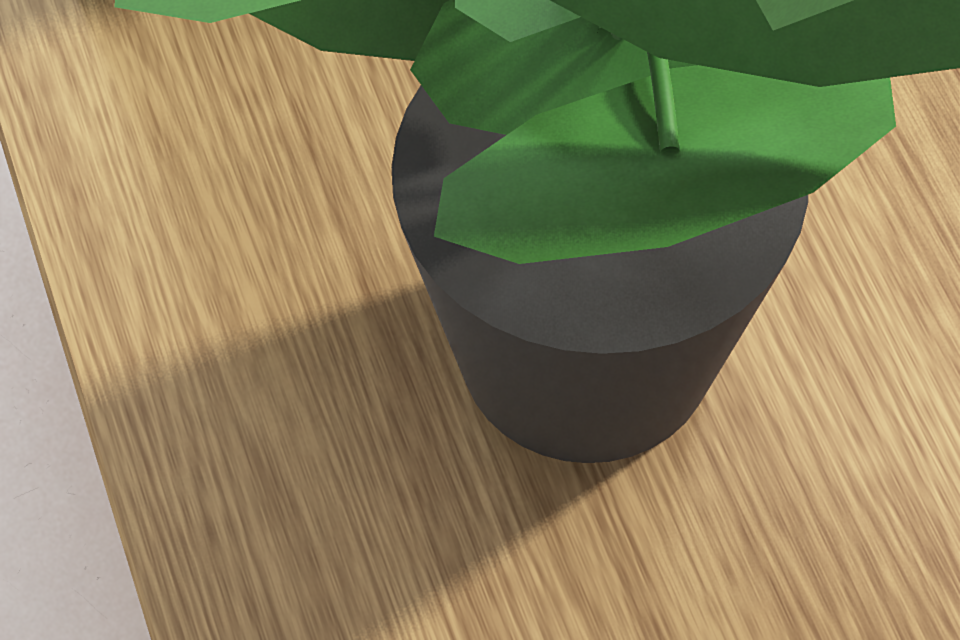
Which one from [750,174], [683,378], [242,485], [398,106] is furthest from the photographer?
[398,106]

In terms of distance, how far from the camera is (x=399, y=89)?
2.459ft

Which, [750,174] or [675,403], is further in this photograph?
[675,403]

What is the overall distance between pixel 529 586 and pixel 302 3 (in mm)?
207

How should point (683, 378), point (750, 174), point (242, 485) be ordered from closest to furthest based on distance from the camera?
point (750, 174)
point (683, 378)
point (242, 485)

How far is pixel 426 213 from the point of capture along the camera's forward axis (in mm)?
598

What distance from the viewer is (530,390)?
61.9 cm

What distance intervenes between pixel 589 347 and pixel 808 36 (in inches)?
7.35

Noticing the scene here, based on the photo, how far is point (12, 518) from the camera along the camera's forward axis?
133.2 cm

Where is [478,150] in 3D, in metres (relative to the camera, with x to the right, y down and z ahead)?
(0.000, -0.049, 0.608)

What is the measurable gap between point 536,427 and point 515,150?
240mm

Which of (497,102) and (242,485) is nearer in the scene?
(497,102)

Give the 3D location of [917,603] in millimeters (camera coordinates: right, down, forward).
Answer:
(135, 87, 654)

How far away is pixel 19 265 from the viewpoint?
142.2 centimetres

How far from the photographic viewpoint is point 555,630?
65.1 centimetres

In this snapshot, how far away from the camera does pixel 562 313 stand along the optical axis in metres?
0.582

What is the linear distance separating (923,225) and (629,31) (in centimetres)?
33.0

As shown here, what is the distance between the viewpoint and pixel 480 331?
0.593m

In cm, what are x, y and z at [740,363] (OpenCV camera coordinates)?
(8.5, 1.4, 69.5)

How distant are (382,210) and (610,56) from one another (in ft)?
0.712

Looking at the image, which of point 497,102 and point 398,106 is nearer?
point 497,102

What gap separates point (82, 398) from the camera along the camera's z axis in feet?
2.269

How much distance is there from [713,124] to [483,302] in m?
0.170
